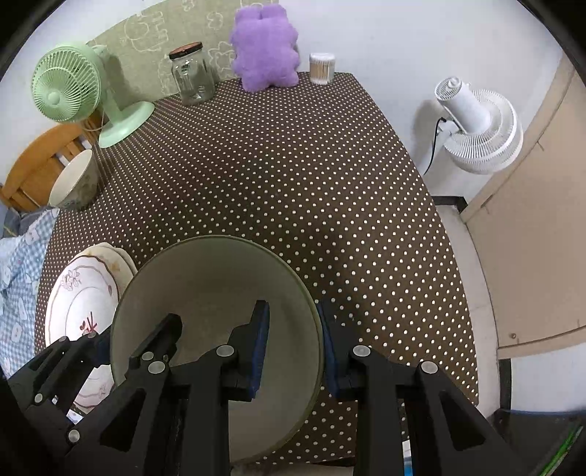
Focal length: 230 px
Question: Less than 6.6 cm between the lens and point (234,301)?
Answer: Nope.

